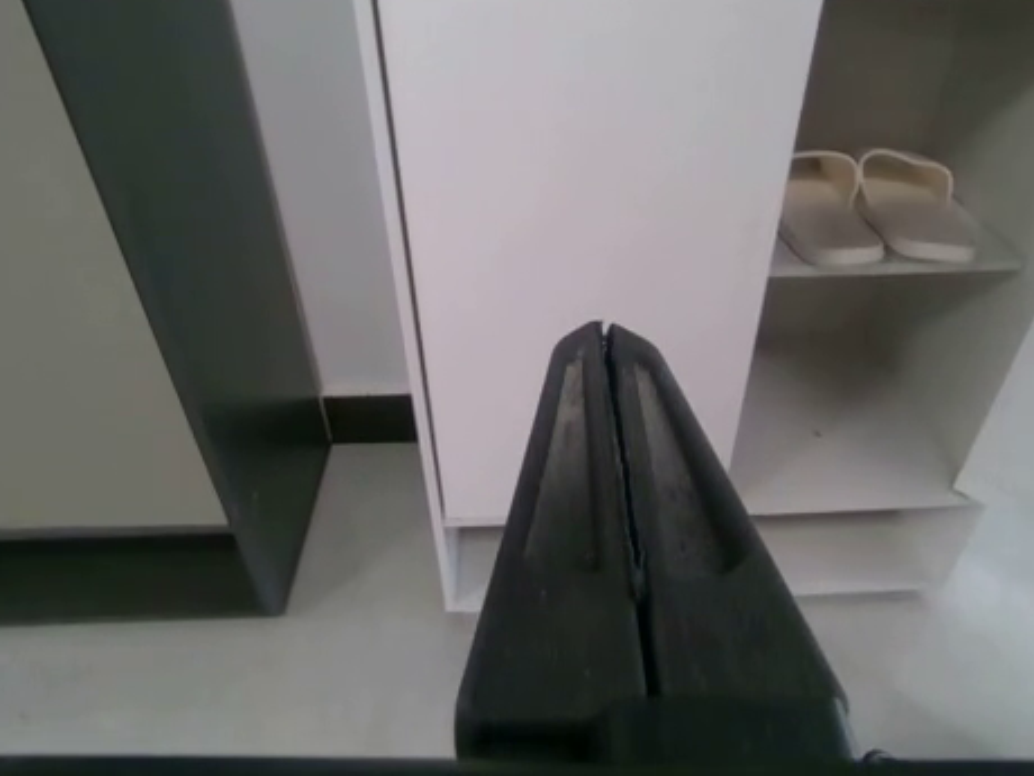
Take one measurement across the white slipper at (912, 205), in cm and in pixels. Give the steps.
True size ≈ 8.4 cm
Opposite edges: (859, 205), (956, 205)
Size in the image = 956 - 859 = 97 px
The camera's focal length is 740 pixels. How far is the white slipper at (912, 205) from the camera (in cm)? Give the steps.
Depth = focal length * true size / size in the image = 740 * 8.4 / 97 = 64.1 cm
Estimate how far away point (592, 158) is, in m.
0.428
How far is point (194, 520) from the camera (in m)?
0.613
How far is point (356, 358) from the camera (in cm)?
83.4
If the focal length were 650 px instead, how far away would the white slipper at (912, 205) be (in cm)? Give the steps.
Depth = focal length * true size / size in the image = 650 * 8.4 / 97 = 56.3 cm
